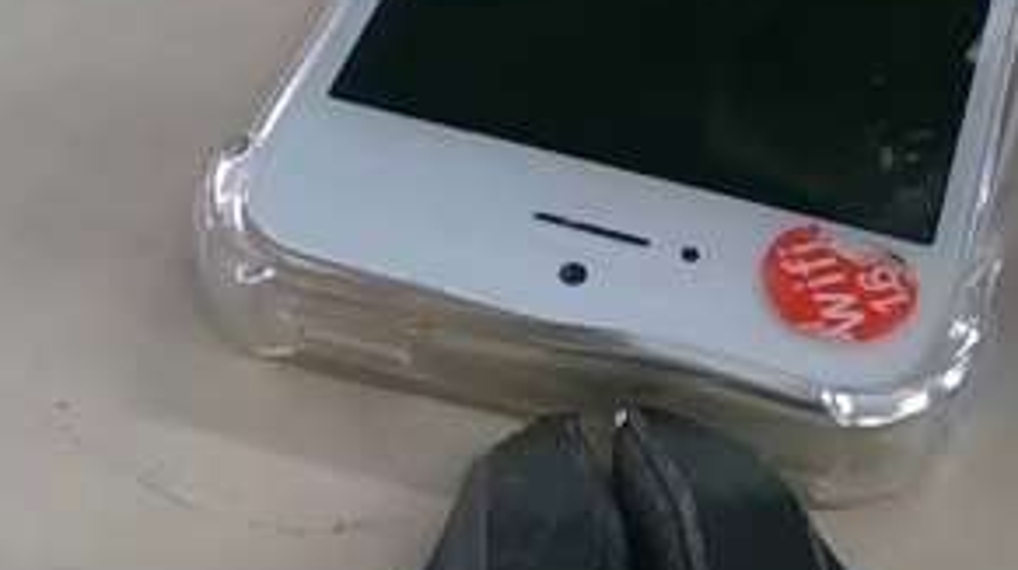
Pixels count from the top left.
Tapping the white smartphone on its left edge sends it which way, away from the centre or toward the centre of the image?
Away from the centre
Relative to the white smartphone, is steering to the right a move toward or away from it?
Toward
